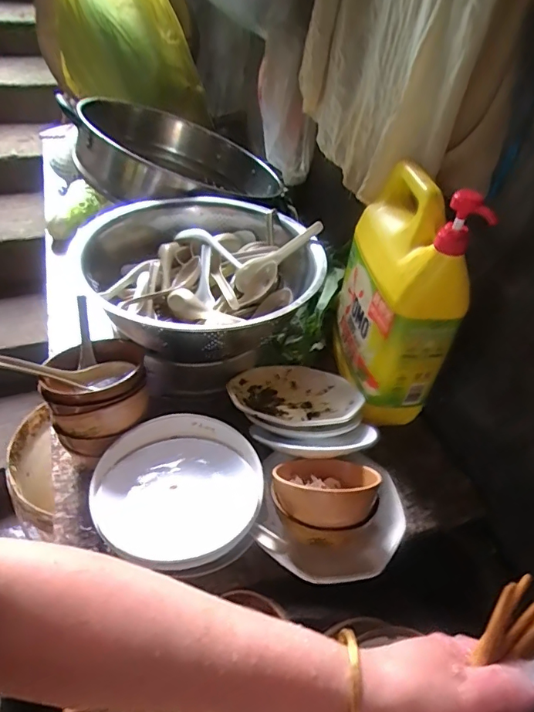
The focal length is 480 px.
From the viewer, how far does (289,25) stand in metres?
0.835

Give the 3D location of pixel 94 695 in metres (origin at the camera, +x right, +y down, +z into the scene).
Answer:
(-0.091, 0.180, 0.257)

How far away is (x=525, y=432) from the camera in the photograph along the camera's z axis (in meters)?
0.567

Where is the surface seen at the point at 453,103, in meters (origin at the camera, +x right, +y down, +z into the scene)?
(0.206, -0.279, 0.535)

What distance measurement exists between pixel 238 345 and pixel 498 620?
1.385 ft

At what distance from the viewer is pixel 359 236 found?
669 mm

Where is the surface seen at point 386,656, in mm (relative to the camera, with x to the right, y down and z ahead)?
(69, 172, 277)

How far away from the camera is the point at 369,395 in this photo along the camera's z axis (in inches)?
24.94

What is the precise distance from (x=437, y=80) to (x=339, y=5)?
0.887 ft

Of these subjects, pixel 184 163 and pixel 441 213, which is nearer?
pixel 441 213

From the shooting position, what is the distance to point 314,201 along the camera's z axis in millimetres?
1046

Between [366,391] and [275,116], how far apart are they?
2.037ft

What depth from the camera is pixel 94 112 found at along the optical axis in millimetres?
945

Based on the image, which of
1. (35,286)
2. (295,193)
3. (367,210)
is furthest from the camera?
(35,286)

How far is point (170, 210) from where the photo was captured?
80.5cm

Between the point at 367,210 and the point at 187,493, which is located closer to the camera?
the point at 187,493

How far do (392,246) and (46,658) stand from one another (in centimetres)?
51.2

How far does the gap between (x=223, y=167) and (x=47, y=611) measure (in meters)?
0.991

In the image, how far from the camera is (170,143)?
1106 millimetres

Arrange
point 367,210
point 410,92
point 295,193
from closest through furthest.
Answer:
1. point 410,92
2. point 367,210
3. point 295,193

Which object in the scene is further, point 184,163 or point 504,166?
point 184,163

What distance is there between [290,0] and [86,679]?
0.961 meters

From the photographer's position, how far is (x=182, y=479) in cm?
52.2
